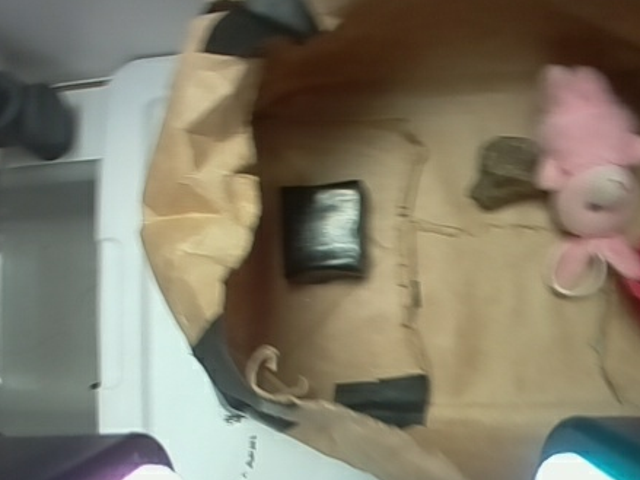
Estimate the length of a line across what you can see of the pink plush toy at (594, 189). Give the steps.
Actual size: about 10.2 cm
Opposite edges: (585, 294), (605, 78)
Apparent size = sqrt((605 - 585)^2 + (294 - 78)^2) = 217 px
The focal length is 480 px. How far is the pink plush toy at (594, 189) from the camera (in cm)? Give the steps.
Distance = focal length * actual size / apparent size = 480 * 10.2 / 217 = 22.6 cm
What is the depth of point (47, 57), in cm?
26.6
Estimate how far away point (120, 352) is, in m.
0.26
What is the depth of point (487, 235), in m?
0.25
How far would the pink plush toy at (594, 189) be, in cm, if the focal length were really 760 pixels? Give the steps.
Distance = focal length * actual size / apparent size = 760 * 10.2 / 217 = 35.7 cm
